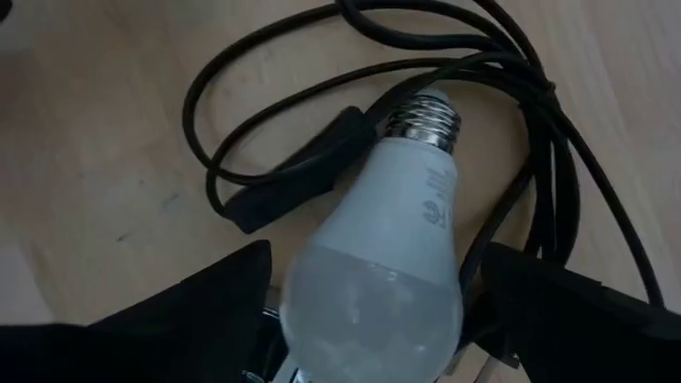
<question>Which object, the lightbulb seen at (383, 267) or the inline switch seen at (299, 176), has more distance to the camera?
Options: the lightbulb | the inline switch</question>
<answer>the inline switch</answer>
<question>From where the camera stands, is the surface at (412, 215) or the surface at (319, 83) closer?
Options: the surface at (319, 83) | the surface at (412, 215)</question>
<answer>the surface at (412, 215)</answer>
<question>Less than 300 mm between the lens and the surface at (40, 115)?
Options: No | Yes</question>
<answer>Yes</answer>
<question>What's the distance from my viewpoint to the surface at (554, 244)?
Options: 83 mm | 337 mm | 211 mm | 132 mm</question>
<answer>132 mm</answer>
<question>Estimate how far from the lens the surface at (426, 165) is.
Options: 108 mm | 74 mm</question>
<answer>108 mm</answer>
